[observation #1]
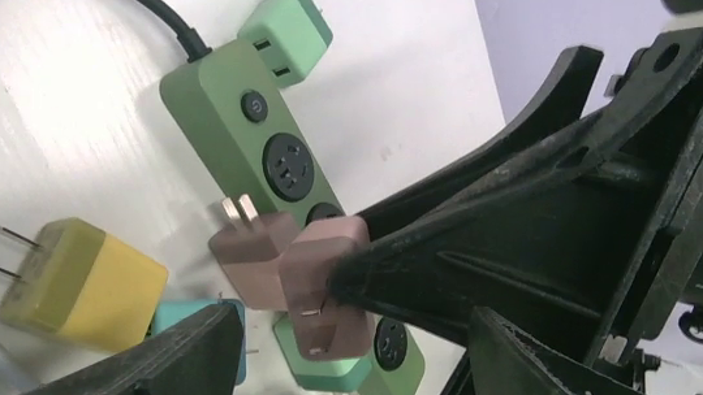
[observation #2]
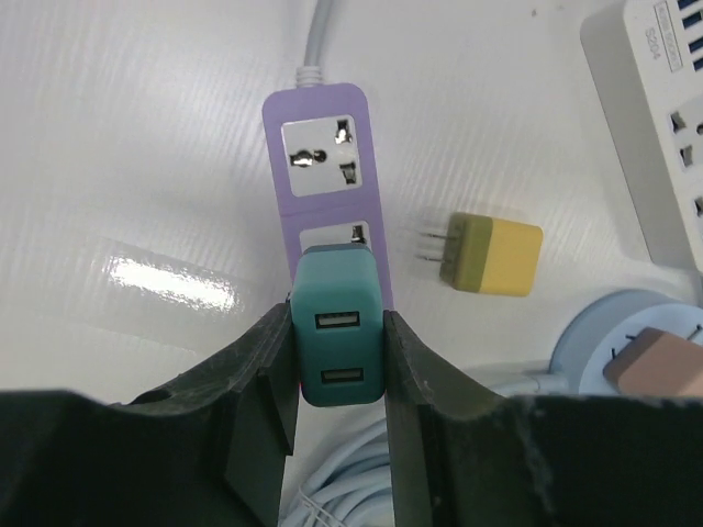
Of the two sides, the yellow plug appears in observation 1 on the left.
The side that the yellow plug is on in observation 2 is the right.
